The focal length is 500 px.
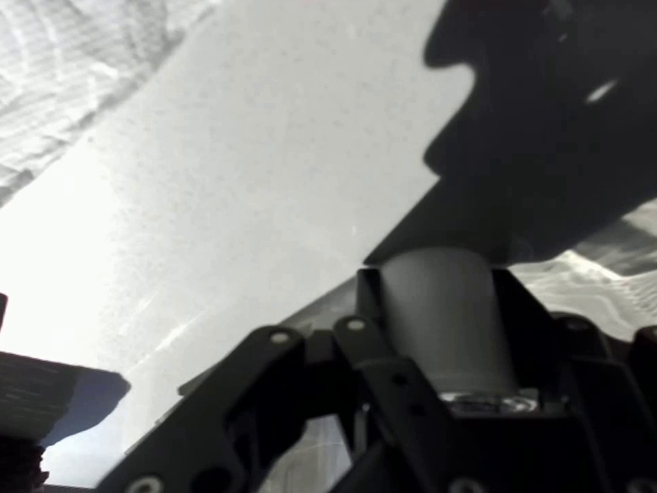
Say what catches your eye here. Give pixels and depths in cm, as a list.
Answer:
- small grey cup-like container [446, 322]: 13.9 cm

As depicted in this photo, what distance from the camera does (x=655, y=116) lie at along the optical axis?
111mm

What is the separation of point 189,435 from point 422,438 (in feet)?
0.133

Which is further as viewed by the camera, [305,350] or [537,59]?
[305,350]

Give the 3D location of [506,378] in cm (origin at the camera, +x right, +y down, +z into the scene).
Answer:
(4.7, 3.5, 13.1)

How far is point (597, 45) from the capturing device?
0.316 feet

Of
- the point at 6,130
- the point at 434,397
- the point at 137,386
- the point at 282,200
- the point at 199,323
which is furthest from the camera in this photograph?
the point at 137,386

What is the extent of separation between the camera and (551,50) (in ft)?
0.319

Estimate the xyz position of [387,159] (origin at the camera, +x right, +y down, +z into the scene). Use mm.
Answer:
(14, -21, 123)

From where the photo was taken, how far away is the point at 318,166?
0.411 ft

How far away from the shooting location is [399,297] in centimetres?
14.9

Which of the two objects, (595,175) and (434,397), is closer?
(434,397)

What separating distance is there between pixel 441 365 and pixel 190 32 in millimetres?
97

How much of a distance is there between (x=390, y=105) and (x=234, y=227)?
0.202ft

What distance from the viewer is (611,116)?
11.1cm

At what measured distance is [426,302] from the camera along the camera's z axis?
0.470ft

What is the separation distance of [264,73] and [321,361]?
65 mm

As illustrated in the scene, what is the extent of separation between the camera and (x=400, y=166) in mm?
125
